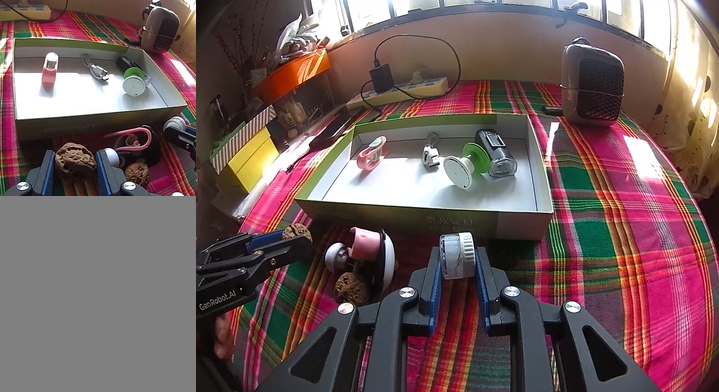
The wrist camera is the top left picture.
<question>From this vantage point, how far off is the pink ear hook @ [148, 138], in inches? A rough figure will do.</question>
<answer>6 in</answer>
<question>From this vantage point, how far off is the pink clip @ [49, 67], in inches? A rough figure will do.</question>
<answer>8 in</answer>
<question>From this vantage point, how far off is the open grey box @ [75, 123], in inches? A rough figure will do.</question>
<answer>6 in</answer>
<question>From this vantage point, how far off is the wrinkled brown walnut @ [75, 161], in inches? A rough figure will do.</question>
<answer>4 in</answer>
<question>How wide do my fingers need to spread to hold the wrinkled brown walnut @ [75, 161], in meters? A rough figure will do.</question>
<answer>0.03 m</answer>
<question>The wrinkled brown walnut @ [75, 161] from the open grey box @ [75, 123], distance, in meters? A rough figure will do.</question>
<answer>0.05 m</answer>
